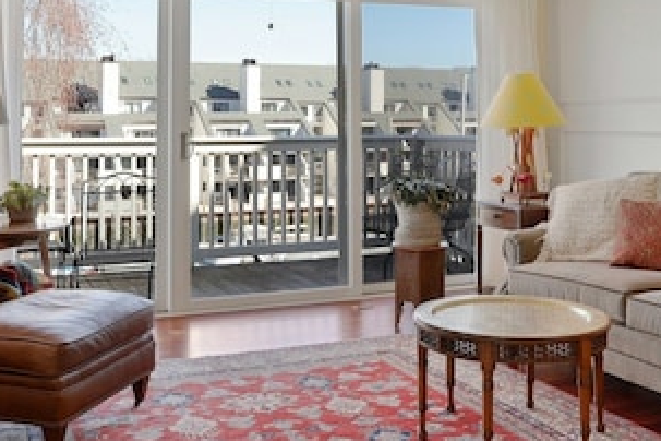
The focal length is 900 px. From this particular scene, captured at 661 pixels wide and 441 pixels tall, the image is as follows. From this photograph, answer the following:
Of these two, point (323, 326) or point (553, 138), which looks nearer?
point (323, 326)

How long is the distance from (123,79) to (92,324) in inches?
97.9

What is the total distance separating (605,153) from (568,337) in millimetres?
3250

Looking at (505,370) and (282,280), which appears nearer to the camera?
(505,370)

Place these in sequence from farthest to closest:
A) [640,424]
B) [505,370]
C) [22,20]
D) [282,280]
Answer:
[282,280] → [22,20] → [505,370] → [640,424]

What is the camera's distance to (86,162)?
17.7 feet

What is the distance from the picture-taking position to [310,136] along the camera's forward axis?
5.89m

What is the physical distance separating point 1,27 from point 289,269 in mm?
2318

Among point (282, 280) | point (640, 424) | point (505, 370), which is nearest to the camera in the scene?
point (640, 424)

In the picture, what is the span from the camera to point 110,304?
339 cm

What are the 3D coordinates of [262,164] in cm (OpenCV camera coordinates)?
(-44, -36, 588)

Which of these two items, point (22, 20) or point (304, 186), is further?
point (304, 186)

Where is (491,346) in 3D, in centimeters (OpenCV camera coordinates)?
(50, 39, 280)

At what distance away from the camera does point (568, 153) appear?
20.1ft

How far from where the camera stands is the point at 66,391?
2.94 m

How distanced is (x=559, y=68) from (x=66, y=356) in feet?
14.1

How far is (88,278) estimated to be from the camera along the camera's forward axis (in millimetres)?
5536

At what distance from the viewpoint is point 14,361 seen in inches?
116

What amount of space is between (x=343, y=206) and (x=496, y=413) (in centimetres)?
268

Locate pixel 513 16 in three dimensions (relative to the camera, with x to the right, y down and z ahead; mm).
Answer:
(1229, -1368, 5992)

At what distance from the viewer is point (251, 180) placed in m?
5.87

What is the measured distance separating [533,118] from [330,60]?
1553 millimetres

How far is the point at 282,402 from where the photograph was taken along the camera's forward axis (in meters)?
3.61
